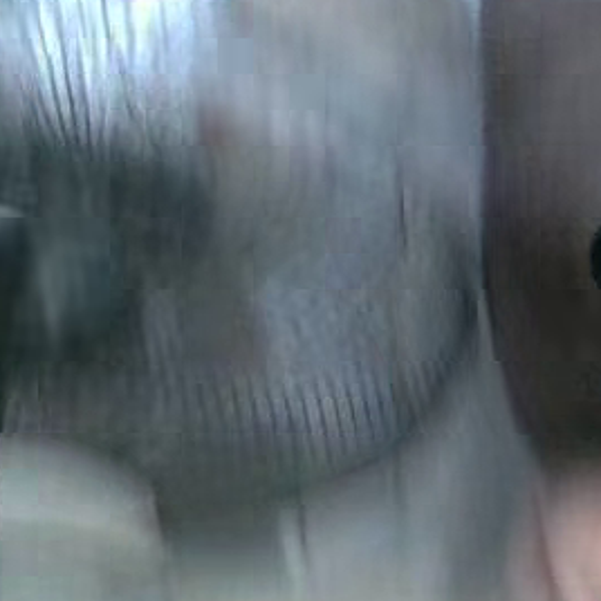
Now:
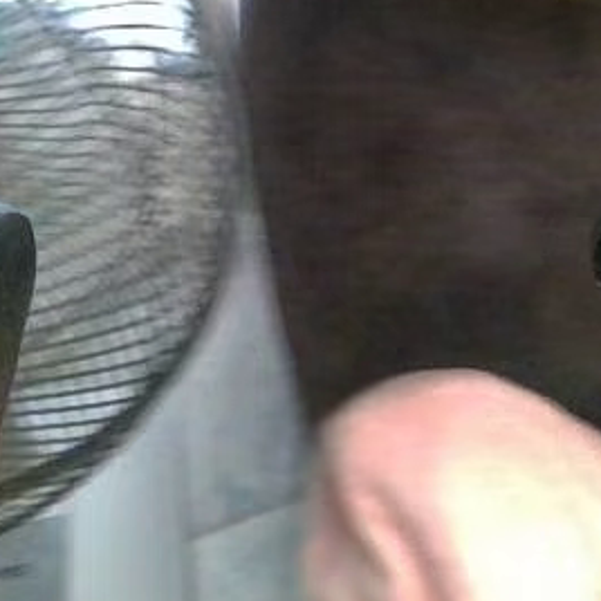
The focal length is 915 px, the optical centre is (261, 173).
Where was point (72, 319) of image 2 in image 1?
[335, 393]
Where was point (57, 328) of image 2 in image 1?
[322, 400]
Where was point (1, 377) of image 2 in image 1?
on the gripper
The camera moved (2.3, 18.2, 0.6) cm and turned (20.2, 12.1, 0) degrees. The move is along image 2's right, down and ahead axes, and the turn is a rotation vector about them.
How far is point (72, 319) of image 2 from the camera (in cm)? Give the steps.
Same point in image 1: (335, 393)
Lens distortion: small
With the camera's turn undone = (335, 393) rotated by (-20.2, -12.1, 0) degrees = (135, 787)
Disparity in y = 787 - 319 = 468 px
Pixels from centre = 787 - 173 = 614 px
Depth = (focal length × move down - pixels from centre × move ahead) / disparity = (915 × 18.2 - 614 × 0.6) / 468 = (16653 - 368.4) / 468 = 16284.6 / 468 = 34.8 cm
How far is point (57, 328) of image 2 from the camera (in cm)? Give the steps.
Same point in image 1: (322, 400)
Lens distortion: small
With the camera's turn undone = (322, 400) rotated by (-20.2, -12.1, 0) degrees = (119, 799)
Disparity in y = 799 - 328 = 471 px
Pixels from centre = 799 - 173 = 626 px
Depth = (focal length × move down - pixels from centre × move ahead) / disparity = (915 × 18.2 - 626 × 0.6) / 471 = (16653 - 375.6) / 471 = 16277.4 / 471 = 34.6 cm
